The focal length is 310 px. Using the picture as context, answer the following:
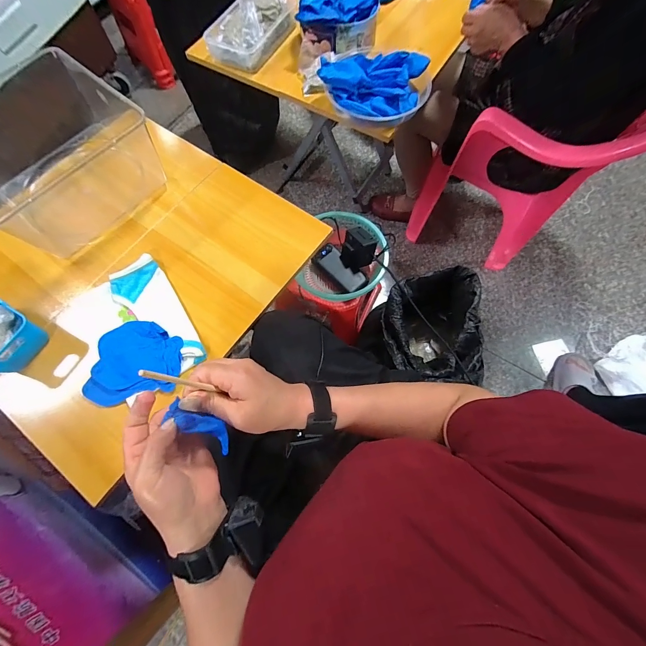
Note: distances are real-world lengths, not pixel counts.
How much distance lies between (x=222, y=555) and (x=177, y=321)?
0.36m

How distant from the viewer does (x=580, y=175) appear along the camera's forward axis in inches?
29.92

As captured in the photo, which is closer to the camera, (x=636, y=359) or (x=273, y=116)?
(x=636, y=359)

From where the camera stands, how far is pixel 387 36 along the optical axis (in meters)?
0.80

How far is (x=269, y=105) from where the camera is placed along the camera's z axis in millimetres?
1134

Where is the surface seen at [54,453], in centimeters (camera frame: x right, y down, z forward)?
(-39.6, 19.3, 44.7)

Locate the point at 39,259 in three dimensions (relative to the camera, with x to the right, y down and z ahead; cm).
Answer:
(-53.0, -11.7, 57.6)

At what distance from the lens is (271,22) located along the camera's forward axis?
2.426 ft

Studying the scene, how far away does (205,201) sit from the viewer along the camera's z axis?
0.63 metres

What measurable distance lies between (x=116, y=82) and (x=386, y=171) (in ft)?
3.70

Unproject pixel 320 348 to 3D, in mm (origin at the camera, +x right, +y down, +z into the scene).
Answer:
(-6, 44, 514)

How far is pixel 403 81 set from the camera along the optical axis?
67.4 centimetres

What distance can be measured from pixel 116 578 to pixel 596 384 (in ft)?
4.16

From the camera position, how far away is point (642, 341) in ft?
3.10

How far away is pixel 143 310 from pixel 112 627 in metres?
0.51

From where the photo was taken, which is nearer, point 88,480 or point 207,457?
point 207,457

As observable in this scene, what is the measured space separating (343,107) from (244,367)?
63.3cm

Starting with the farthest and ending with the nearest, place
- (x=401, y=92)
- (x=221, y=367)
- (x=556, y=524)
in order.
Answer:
(x=401, y=92), (x=221, y=367), (x=556, y=524)

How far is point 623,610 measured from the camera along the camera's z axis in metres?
0.14

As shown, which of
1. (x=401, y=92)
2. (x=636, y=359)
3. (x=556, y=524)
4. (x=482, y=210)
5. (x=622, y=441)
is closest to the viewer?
(x=556, y=524)

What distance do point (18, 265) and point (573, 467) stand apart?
2.766ft

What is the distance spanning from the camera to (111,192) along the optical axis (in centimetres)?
64.4

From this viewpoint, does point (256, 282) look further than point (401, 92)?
No
